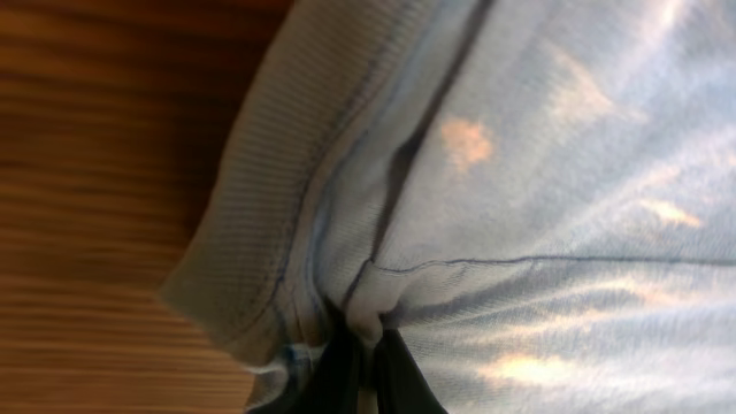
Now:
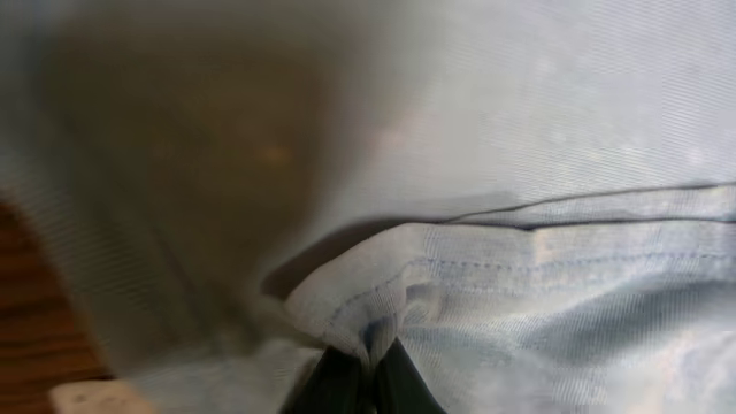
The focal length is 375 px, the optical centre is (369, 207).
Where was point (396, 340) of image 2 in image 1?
on the gripper
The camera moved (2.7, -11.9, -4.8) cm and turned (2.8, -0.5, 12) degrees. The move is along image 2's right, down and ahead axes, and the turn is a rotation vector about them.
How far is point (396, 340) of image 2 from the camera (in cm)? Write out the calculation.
Match in image 1: it moves with the camera, so can't triangulate
Depth by eye ≈ 8.0 cm
